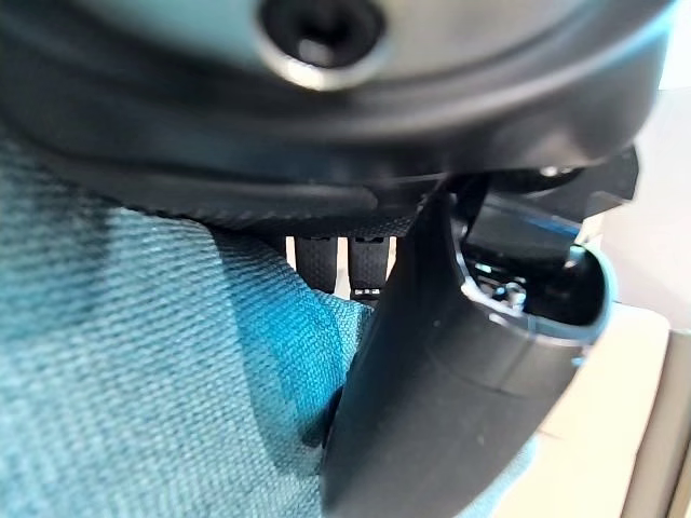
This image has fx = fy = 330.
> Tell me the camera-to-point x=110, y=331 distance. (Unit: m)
0.060
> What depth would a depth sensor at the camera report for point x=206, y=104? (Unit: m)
0.051
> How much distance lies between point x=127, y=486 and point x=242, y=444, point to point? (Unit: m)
0.023
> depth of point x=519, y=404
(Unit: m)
0.068
